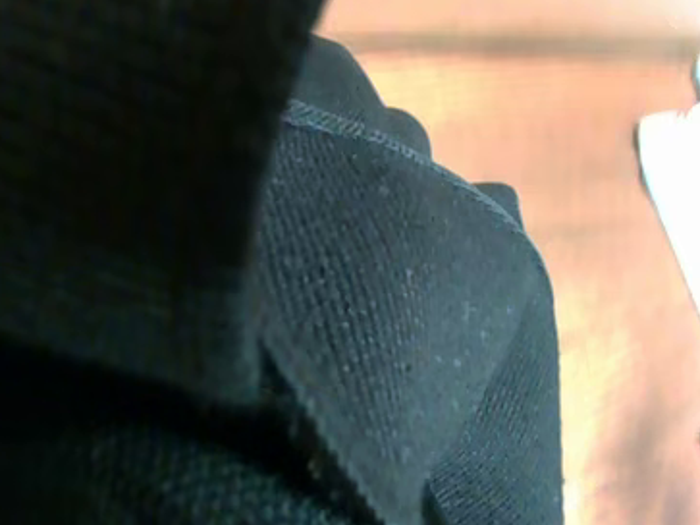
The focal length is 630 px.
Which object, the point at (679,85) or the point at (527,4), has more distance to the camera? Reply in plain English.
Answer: the point at (679,85)
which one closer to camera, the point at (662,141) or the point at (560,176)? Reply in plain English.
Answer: The point at (560,176) is the nearer one.
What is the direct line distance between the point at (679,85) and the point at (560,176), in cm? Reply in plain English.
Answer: The distance is about 27.2 centimetres.
